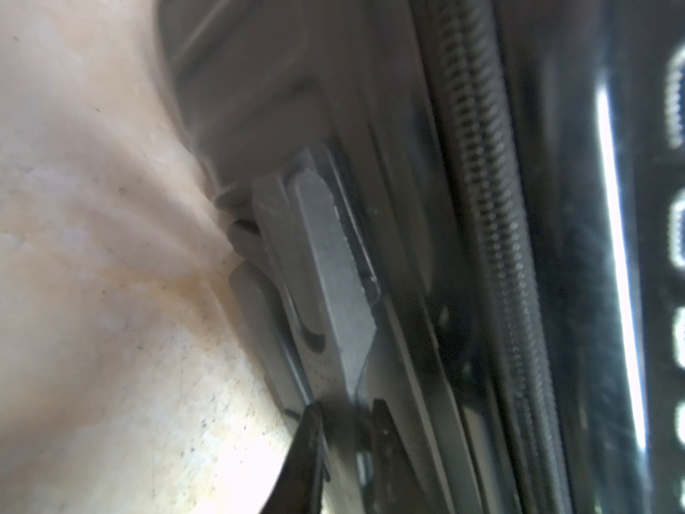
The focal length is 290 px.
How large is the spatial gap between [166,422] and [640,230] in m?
0.15

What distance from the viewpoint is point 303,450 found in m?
0.07

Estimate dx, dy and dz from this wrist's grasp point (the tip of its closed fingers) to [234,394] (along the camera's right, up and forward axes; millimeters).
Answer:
(-48, -8, 33)

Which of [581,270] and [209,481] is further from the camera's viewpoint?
[209,481]

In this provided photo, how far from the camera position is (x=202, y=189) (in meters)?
0.12

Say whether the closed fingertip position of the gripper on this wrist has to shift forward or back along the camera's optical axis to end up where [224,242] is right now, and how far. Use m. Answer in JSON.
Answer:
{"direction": "forward", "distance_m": 0.036}

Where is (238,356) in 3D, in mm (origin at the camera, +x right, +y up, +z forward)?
(-48, -42, 132)

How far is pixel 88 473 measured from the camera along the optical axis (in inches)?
3.40

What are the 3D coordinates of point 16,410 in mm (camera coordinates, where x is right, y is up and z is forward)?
(-85, -37, 76)

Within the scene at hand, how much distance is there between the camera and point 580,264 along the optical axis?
6.6cm

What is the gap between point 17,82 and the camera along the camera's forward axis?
0.08 metres

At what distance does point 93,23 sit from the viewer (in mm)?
97

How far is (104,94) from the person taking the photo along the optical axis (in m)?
0.10

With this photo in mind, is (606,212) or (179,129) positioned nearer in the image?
(606,212)

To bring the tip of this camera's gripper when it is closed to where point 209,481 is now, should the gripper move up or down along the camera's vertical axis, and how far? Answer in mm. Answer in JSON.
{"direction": "down", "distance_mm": 34}

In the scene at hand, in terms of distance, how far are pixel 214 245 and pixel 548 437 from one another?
0.14 m

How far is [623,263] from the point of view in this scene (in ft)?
0.21

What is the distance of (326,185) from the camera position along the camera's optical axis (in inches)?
3.13

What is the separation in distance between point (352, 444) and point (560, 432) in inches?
2.51

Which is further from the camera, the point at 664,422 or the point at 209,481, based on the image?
the point at 209,481

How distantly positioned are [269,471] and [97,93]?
0.16m

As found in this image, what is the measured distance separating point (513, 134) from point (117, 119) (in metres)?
0.12

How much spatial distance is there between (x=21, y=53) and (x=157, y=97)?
3.6 centimetres

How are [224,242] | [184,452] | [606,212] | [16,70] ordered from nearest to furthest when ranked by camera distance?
[606,212] < [16,70] < [184,452] < [224,242]

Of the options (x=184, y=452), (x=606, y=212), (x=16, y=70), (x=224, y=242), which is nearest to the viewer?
(x=606, y=212)

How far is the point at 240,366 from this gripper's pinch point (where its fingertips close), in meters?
0.06

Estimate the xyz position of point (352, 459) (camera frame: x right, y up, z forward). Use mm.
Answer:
(3, -53, 81)
